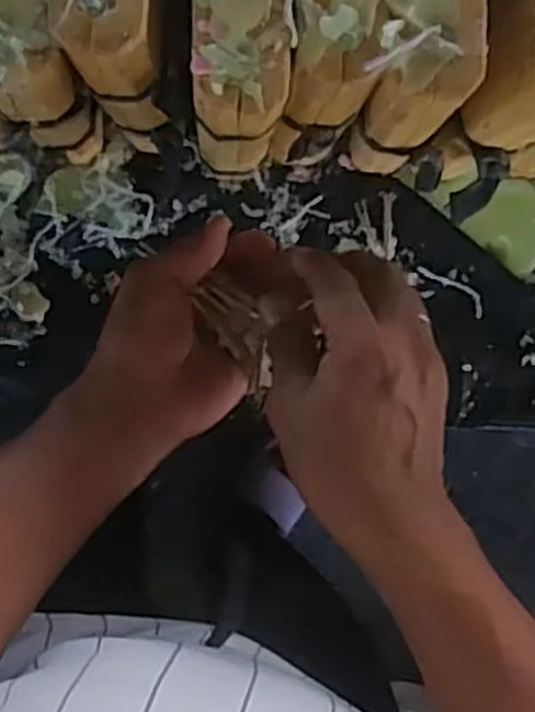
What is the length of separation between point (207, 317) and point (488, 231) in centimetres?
23.9

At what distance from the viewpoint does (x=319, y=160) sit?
0.589m

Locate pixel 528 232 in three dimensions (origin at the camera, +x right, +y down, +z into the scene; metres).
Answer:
(0.187, -0.088, 0.601)

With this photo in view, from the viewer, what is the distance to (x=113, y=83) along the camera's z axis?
16.26 inches

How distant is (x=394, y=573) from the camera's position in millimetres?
375

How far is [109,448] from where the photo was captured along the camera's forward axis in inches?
16.46

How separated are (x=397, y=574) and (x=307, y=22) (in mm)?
254

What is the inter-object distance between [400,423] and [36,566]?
0.618 ft

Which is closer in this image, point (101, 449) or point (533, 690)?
point (533, 690)

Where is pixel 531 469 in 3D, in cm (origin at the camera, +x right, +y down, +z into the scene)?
(44.8, 19.4, 142.7)

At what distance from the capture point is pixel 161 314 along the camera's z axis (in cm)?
43.3

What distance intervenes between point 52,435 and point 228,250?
5.95 inches

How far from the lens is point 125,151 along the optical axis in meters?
0.583

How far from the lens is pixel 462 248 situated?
1.968 feet

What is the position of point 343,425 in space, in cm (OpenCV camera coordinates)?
(3.4, 3.2, 37.6)

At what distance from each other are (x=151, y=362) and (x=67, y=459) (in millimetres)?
66

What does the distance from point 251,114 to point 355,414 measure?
0.480 ft

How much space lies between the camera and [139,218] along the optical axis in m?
0.583

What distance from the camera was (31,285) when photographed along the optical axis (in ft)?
1.918
